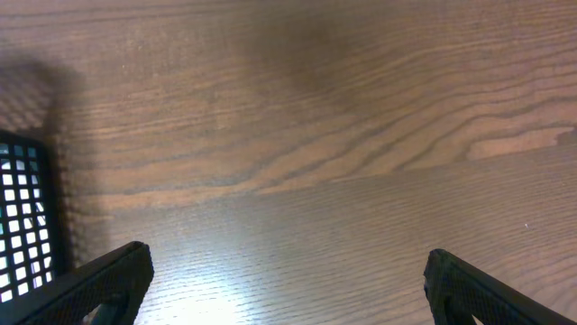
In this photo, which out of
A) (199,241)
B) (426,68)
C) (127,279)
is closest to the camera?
(127,279)

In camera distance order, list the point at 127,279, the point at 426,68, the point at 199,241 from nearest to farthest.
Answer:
the point at 127,279
the point at 199,241
the point at 426,68

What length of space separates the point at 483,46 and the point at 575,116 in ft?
0.406

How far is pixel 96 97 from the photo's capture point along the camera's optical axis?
0.289 metres

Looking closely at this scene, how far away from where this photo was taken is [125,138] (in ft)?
0.945

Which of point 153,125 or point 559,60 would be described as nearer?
point 153,125

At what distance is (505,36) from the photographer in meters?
0.313

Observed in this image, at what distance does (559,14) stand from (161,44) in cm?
42.7

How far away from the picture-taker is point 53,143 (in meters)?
0.285

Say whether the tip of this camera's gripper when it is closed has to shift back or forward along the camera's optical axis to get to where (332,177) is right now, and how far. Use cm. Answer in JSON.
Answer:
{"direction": "forward", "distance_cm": 20.1}

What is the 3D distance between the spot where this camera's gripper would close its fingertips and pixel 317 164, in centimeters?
20.6

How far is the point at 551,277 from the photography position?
0.982ft

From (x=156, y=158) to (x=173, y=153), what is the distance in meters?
0.018

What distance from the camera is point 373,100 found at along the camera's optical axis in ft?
0.991

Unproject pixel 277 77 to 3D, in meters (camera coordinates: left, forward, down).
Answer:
(0.009, 0.299, -0.086)

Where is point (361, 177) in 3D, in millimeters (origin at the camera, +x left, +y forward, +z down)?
(-77, 297, 16)

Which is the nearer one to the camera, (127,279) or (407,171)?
(127,279)

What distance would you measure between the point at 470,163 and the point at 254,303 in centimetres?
26.2

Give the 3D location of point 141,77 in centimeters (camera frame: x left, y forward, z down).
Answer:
(14.4, 29.2, -8.4)

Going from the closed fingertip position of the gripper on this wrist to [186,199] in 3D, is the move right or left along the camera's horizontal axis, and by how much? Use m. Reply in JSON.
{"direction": "left", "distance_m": 0.098}

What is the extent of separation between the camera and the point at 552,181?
306 mm

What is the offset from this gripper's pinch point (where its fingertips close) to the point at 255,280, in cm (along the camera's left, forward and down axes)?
(2.9, 19.1, 8.2)

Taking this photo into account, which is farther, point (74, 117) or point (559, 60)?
point (559, 60)

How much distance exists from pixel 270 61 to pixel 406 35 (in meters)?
0.146

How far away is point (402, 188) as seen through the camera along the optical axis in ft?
0.978

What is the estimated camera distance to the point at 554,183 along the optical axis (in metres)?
0.306

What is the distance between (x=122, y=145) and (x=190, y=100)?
0.264ft
